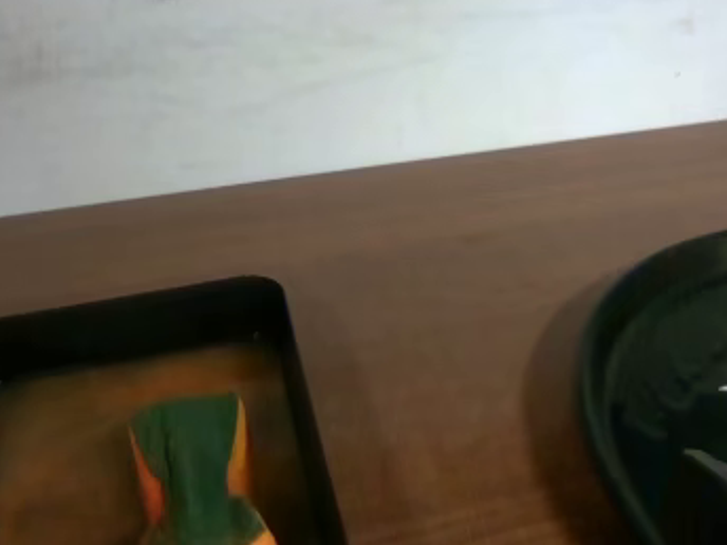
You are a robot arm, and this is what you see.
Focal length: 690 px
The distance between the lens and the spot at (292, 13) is 55 centimeters.
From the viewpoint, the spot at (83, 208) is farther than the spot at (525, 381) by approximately 23 centimeters.
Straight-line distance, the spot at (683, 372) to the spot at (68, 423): 32 centimeters.
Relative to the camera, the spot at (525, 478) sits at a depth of 31 centimeters.
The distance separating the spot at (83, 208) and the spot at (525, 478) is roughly 45 centimeters.
